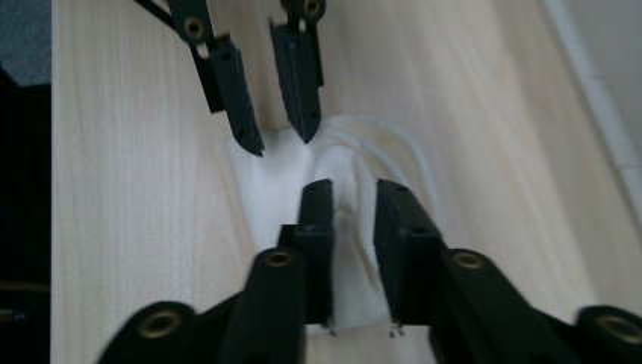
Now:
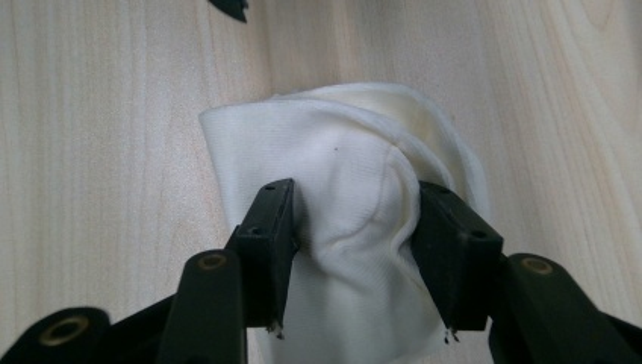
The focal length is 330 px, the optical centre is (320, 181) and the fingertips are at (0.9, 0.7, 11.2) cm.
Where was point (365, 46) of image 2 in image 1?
[340, 96]
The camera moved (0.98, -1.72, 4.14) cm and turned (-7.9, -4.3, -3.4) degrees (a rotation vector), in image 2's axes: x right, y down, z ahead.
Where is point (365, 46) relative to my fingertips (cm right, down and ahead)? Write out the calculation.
Match in image 1: (340, 96)
Lens distortion: small
Without the rotation = (340, 96) rotated by (7.9, 4.3, 3.4) degrees = (373, 47)
Disparity in x = 373 − 365 = 8 px, too small to triangulate
Depth ≈ 12.6 cm
Right of the camera = (x − centre x) × depth / focal length = (365 − 320) × 12.6 / 330 = 1.7 cm
Down from the camera = (y − centre y) × depth / focal length = (46 − 181) × 12.6 / 330 = -5.2 cm
From the fingertips = (right, down, depth) − fingertips = (1.7, -5.2, 12.6) − (0.9, 0.7, 11.2) = (0.8, -5.9, 1.4) cm
Would the fingertips close on that exact spot? no
